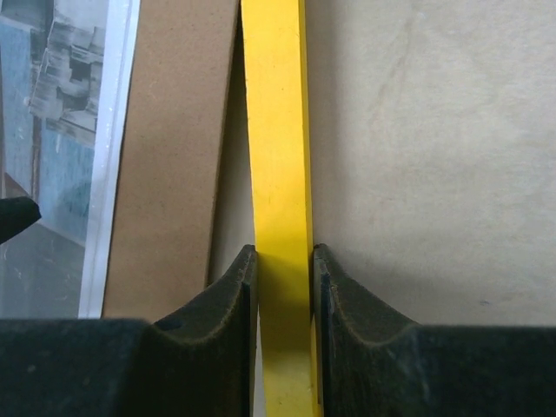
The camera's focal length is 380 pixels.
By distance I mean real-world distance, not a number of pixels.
The segment joining the spot at pixel (272, 269) and the spot at pixel (19, 243) has a length of 15.8 cm.
As the crow flies, the spot at pixel (519, 269) to the spot at pixel (395, 59) is 8.4 cm.
The camera's distance to the spot at pixel (272, 269) comes out to 13.2 cm.
When the spot at pixel (19, 243) and the spot at pixel (454, 263) are compared by camera distance, the farther is the spot at pixel (19, 243).
The segment joining the spot at pixel (168, 41) and the spot at pixel (197, 54) has a length of 1.5 cm.
Of the spot at pixel (197, 54) and the spot at pixel (519, 269), the camera is closer to the spot at pixel (519, 269).
